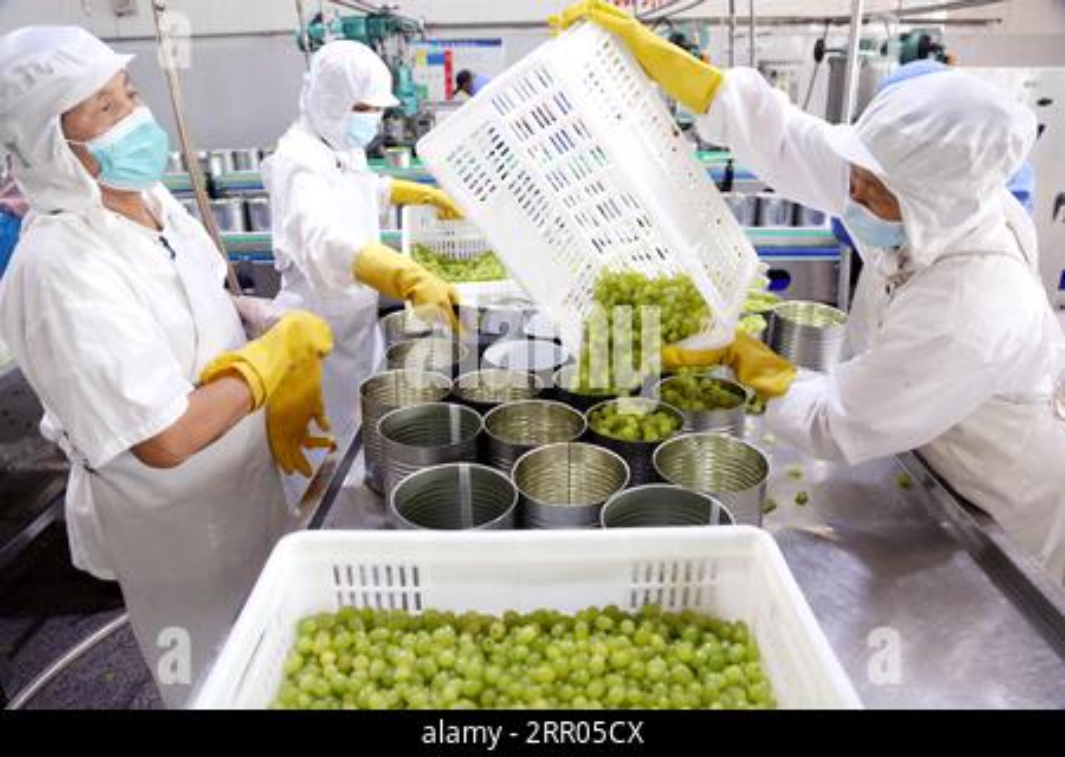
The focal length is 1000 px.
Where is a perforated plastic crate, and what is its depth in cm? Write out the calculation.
Pixel: (533, 587)
Edges: (244, 606), (798, 592)
Size in the image = √((798 - 244)² + (606 - 592)²) = 554 px
Real size ≈ 50.0 cm
Distance from the camera = focal length · real size / size in the image = 1000 · 50.0 / 554 = 90.3 cm
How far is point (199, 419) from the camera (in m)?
1.051
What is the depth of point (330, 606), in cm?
92.7
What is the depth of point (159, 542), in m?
1.206
